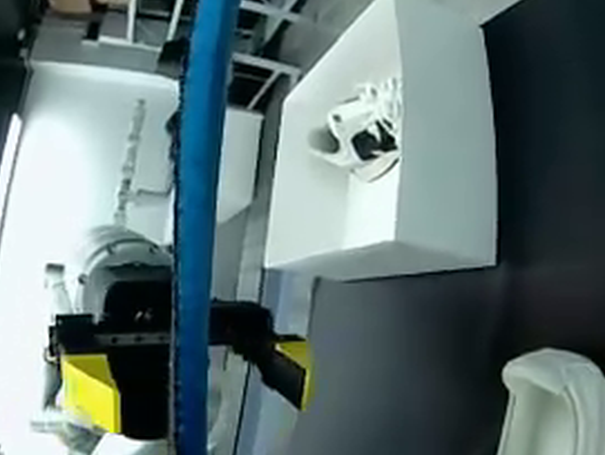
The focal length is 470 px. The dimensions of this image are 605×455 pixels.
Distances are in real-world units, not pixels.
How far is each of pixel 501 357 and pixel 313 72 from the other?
0.48m

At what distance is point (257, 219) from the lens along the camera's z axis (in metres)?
1.39

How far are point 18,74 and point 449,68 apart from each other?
5.11 metres

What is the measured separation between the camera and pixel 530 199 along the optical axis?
45.0 cm

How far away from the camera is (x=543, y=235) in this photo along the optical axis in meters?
0.42

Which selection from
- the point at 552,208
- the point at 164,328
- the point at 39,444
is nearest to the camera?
the point at 164,328

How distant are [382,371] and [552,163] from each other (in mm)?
367

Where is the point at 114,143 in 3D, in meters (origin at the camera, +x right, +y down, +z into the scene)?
(-1.870, -0.906, 4.492)

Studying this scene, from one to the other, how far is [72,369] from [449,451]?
438 millimetres

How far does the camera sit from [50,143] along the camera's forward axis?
14.147 feet

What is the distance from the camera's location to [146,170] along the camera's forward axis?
4294 mm

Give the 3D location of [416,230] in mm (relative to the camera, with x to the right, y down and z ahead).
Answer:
(108, 1, 435)

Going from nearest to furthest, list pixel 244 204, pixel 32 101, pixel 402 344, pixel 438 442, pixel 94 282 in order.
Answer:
pixel 94 282, pixel 438 442, pixel 402 344, pixel 244 204, pixel 32 101

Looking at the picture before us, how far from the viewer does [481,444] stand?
16.89 inches

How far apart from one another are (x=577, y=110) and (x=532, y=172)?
85mm

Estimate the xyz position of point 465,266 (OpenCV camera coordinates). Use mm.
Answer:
(185, 38, 507)

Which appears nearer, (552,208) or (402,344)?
(552,208)

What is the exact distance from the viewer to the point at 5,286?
3976mm

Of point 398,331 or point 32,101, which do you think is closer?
point 398,331

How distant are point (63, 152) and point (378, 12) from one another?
458.6cm

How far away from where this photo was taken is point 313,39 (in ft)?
11.55

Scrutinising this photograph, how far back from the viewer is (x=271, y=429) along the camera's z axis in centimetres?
95.9

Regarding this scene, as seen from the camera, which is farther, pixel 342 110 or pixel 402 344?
pixel 342 110
